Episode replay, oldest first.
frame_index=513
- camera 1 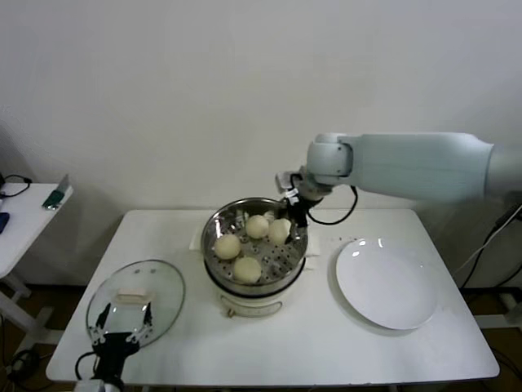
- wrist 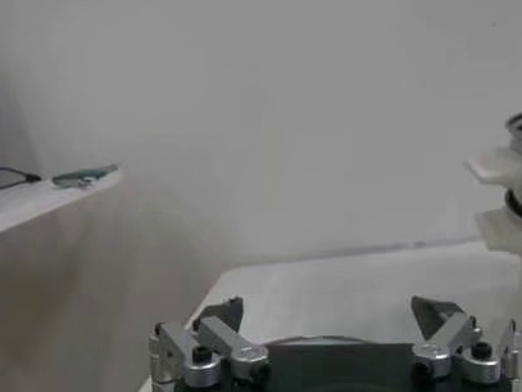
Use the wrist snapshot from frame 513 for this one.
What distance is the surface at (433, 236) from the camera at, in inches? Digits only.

26.2

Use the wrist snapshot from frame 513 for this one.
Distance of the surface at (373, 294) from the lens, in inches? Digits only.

21.9

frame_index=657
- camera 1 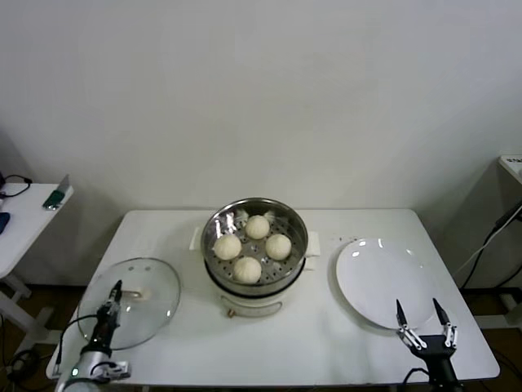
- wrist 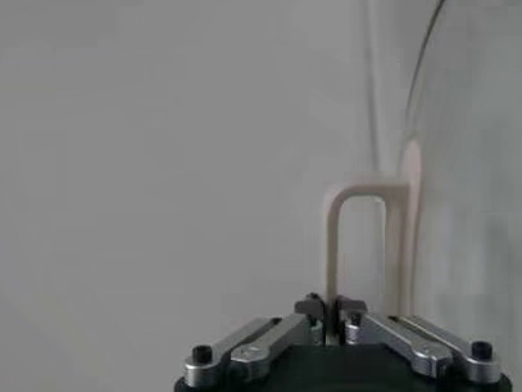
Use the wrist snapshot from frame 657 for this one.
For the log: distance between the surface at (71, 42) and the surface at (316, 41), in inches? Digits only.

12.8

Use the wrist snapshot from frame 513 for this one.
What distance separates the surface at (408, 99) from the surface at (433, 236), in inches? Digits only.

8.9

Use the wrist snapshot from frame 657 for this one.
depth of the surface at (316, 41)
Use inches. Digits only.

22.2

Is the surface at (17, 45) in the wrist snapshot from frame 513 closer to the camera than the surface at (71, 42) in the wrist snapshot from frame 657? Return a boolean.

false

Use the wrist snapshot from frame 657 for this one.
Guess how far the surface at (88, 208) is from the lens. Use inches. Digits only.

24.5

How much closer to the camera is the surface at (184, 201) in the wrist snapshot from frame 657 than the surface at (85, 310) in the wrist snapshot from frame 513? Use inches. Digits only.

10.1

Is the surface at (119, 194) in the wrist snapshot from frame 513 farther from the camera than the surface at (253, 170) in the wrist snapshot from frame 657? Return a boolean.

true

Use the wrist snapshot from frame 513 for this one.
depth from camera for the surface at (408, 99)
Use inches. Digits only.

24.4

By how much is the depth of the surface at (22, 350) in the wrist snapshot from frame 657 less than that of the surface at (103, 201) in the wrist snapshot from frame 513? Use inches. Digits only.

4.9

